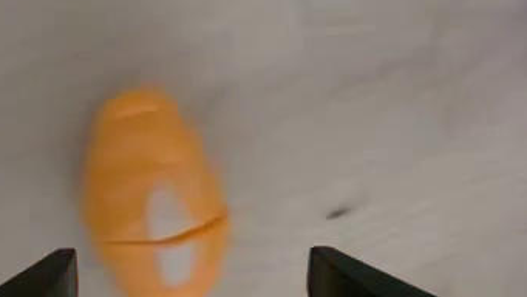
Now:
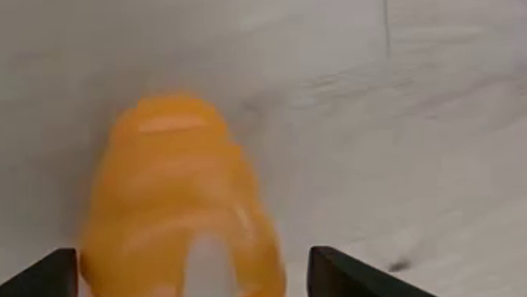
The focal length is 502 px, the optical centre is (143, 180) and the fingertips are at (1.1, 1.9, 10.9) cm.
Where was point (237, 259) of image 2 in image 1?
[187, 201]
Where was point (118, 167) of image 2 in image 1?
[100, 144]
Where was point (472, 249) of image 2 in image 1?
[400, 197]
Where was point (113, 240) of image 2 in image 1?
[101, 192]
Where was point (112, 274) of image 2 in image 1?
[97, 220]
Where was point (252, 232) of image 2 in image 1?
[197, 181]
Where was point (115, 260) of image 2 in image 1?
[98, 210]
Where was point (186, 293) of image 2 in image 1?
[149, 227]
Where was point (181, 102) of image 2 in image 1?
[145, 94]
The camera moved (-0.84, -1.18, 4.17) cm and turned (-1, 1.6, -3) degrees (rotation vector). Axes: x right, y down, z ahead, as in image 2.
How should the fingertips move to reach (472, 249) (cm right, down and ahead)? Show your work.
Match in image 1: (400, 197)
Lens distortion: small
Without the rotation = (400, 197) rotated by (1, -1.6, 3) degrees = (381, 201)
Shift in x = 381 - 472 = -91 px
Pixels from centre = 381 - 143 = 238 px
Depth = (focal length * move right - pixels from centre * move ahead) / shift = (502 * (-0.84) - 238 * 4.17) / (-91) = (-421.68 - 992.46) / (-91) = -1414.14 / (-91) = 15.5 cm
Right of the camera ≈ 10.3 cm
Down from the camera ≈ 2.2 cm
From the fingertips = (right, down, depth) - fingertips = (10.3, 2.2, 15.5) - (1.1, 1.9, 10.9) = (9.2, 0.3, 4.6) cm
Would closing now pinch that exact spot? no
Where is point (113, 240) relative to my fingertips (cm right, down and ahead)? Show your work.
Match in image 1: (101, 192)
Lens distortion: small
Without the rotation = (101, 192) rotated by (1, -1.6, 3) degrees = (87, 181)
Shift in y = 181 - 240 = -59 px
Pixels from centre = 181 - 180 = 1 px
Depth = (focal length * move down - pixels from centre * move ahead) / shift = (502 * (-1.18) - 1 * 4.17) / (-59) = (-592.36 - 4.17) / (-59) = -596.53 / (-59) = 10.1 cm
Right of the camera = (x - centre x) * depth / focal length = (113 - 143) * 10.1 / 502 = -0.6 cm
Down from the camera = (y - centre y) * depth / focal length = (240 - 180) * 10.1 / 502 = 1.2 cm
From the fingertips = (right, down, depth) - fingertips = (-0.6, 1.2, 10.1) - (1.1, 1.9, 10.9) = (-1.7, -0.7, -0.8) cm
Would closing now pinch that exact spot? yes
